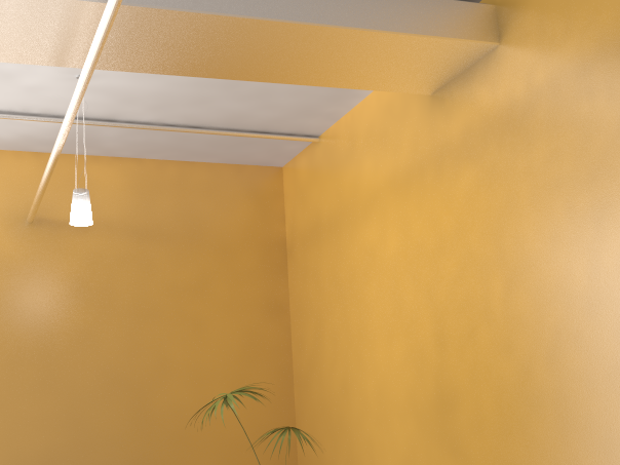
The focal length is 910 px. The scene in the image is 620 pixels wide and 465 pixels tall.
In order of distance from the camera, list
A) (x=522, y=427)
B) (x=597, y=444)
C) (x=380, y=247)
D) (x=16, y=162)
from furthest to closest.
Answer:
1. (x=16, y=162)
2. (x=380, y=247)
3. (x=522, y=427)
4. (x=597, y=444)

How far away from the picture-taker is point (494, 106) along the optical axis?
6280 mm

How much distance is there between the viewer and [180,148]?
31.0 ft

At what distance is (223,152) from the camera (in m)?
9.65

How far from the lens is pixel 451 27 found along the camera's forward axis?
20.0ft

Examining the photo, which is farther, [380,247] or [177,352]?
[177,352]

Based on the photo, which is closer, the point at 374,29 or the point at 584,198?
the point at 584,198

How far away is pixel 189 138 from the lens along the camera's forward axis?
913 cm

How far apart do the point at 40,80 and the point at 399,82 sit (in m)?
2.95

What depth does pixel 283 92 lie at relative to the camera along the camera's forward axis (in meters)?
8.05

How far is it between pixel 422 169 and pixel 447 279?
3.15ft

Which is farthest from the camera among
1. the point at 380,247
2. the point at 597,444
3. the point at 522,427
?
the point at 380,247

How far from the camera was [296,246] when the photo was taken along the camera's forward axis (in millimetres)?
9818

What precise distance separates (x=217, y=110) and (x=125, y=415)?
3.15 metres

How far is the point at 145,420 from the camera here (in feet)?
29.9

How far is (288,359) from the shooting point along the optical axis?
981 centimetres

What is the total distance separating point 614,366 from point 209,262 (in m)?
5.45

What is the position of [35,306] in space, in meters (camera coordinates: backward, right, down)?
(-8.98, -2.67, 0.72)

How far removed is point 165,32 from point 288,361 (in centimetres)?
493

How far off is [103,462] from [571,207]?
5498 mm

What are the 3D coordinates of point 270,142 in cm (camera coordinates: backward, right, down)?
(-939, -40, -93)

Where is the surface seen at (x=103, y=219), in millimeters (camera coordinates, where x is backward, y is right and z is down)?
(-9414, -2109, -136)
